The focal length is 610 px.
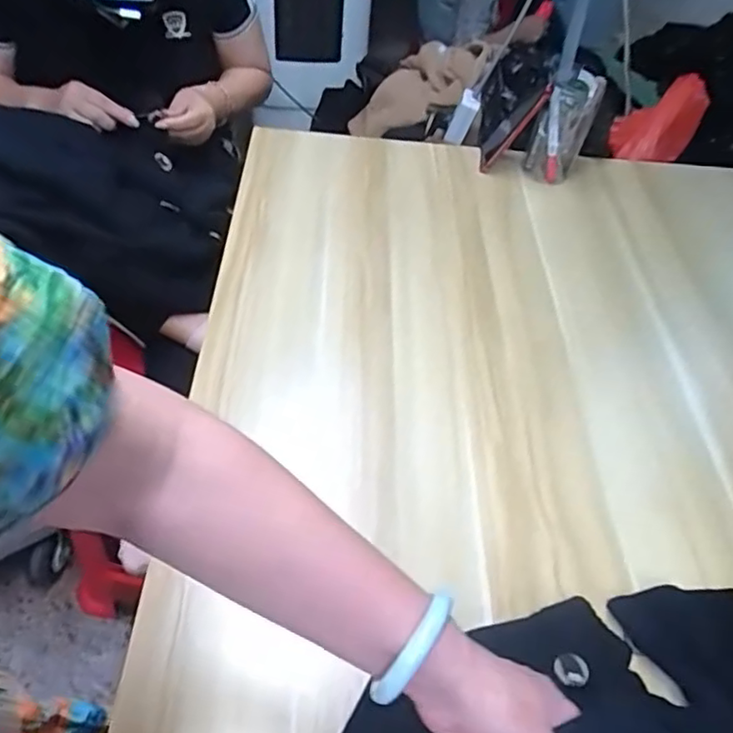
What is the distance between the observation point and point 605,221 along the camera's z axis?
0.96 m

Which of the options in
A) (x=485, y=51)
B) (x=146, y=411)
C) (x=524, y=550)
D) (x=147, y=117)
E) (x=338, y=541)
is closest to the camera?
(x=146, y=411)

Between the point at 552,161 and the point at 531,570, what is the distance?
68.4cm

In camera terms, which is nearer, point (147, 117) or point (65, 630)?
point (147, 117)

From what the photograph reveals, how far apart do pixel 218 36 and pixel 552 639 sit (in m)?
0.96

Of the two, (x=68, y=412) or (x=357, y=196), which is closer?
(x=68, y=412)

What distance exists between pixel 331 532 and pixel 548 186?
0.82 metres

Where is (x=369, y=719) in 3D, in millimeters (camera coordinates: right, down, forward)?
(2, 255, 443)

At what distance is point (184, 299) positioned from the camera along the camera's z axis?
86.4 cm

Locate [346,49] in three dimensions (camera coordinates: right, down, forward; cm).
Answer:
(-5.7, -91.7, 177.2)

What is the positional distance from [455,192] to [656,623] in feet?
2.28

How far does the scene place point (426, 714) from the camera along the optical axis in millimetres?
336

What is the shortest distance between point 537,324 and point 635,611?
0.47 m

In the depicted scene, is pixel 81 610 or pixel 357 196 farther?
pixel 81 610

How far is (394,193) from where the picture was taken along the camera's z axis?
0.99 meters

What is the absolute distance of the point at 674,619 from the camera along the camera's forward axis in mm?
551

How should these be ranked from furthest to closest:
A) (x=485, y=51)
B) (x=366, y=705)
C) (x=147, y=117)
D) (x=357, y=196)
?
(x=485, y=51) → (x=357, y=196) → (x=147, y=117) → (x=366, y=705)

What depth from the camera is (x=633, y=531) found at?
24.53 inches

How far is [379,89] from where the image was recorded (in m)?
1.22

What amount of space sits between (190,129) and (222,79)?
19.3 centimetres

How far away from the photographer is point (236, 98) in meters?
1.03

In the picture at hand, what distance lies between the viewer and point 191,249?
888 mm

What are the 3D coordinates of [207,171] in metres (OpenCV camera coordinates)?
(-0.258, -0.318, 0.997)
